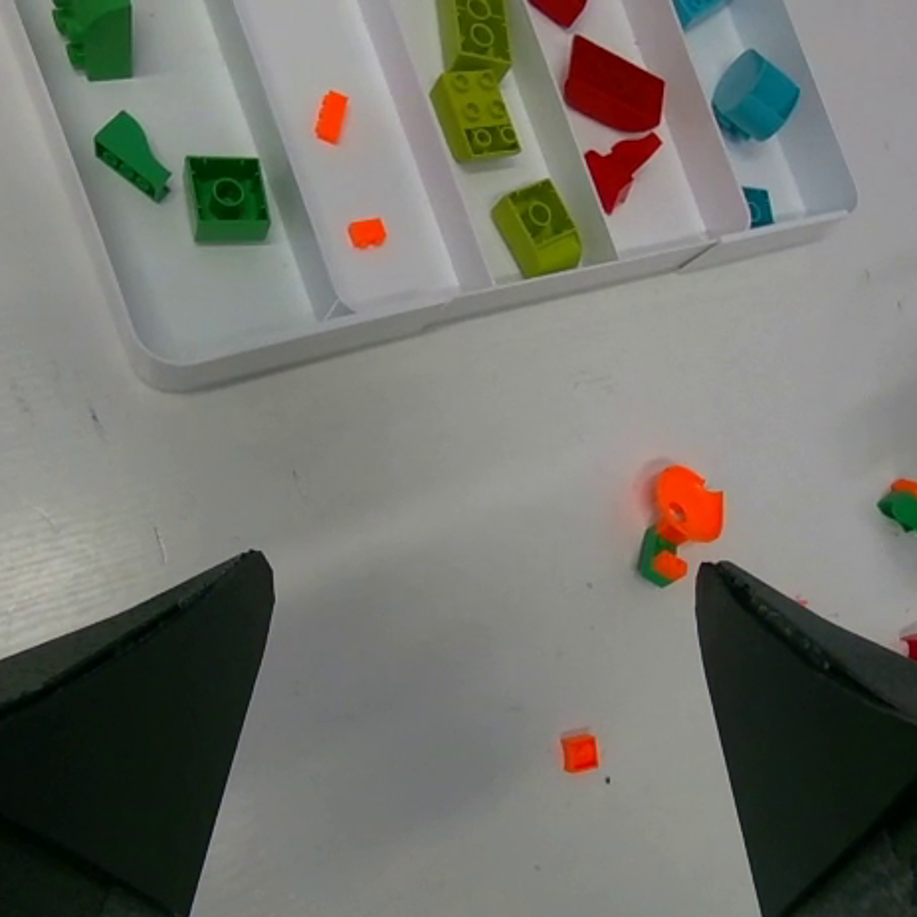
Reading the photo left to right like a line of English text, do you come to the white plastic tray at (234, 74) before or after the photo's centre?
before

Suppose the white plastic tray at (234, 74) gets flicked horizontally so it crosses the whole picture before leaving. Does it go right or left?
right

